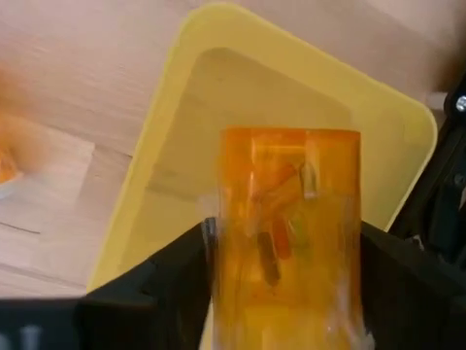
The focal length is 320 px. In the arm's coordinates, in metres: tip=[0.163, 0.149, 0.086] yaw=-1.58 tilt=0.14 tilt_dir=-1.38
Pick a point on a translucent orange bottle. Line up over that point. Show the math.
Translucent orange bottle: at (288, 224)
Where the gripper would land: (286, 229)
Error right in the image ~ -0.004 m
Error up in the image ~ 0.012 m
Image right, in the arm's axes = (cos(yaw), sin(yaw)) = (cos(-1.58), sin(-1.58)) = (-0.009, -1.000)
Image up, in the arm's axes = (-sin(yaw), cos(yaw)) = (1.000, -0.009)
Move = error right * image right + error up * image up = -0.004 * (-0.009, -1.000) + 0.012 * (1.000, -0.009) = (0.012, 0.004) m
Target = tip + move = (0.163, 0.149) + (0.012, 0.004) = (0.175, 0.153) m
Length of the move = sqrt(0.012**2 + 0.004**2) = 0.013 m
Lined up already (within 0.02 m)? 0.013 < 0.02, so yes
